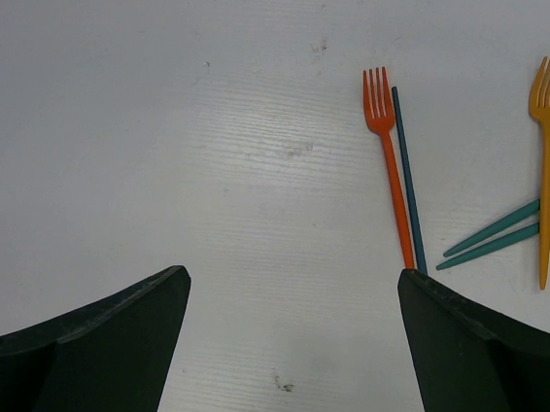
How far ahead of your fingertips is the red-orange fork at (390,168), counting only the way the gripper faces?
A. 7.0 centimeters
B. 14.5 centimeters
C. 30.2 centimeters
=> B. 14.5 centimeters
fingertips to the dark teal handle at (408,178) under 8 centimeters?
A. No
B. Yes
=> A. No
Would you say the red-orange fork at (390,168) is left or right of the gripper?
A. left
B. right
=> B. right
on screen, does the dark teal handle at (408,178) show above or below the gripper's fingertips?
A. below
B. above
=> B. above
